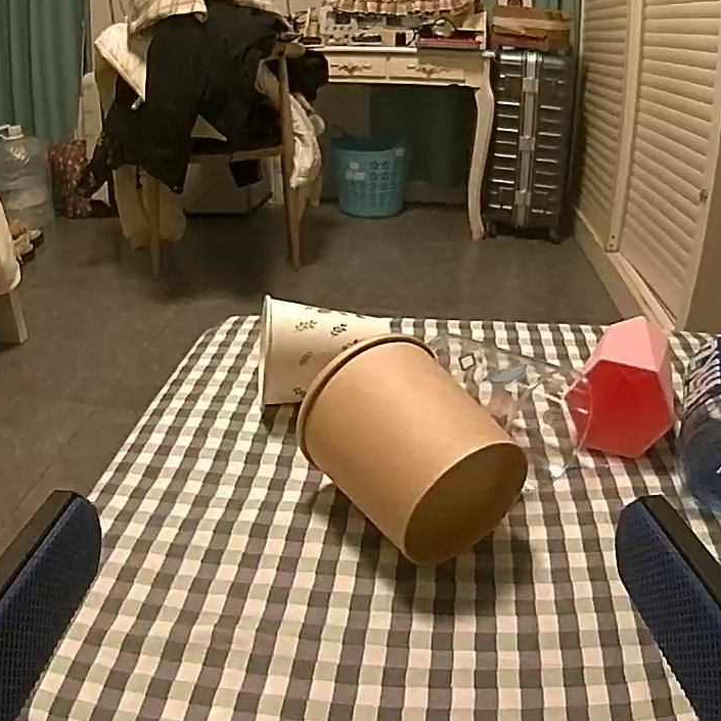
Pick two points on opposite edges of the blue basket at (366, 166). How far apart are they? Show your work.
Physical size ≈ 26.2 cm
Opposite edges: (338, 176), (404, 176)
Size in pixels = 404 - 338 = 66 px
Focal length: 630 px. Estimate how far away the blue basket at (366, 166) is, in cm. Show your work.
Distance = focal length × physical size / size in pixels = 630 × 26.2 / 66 = 250.1 cm
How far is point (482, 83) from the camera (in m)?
2.039
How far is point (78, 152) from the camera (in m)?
2.482
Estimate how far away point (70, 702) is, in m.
0.198
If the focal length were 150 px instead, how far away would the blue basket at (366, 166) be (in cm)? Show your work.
Distance = focal length × physical size / size in pixels = 150 × 26.2 / 66 = 59.5 cm
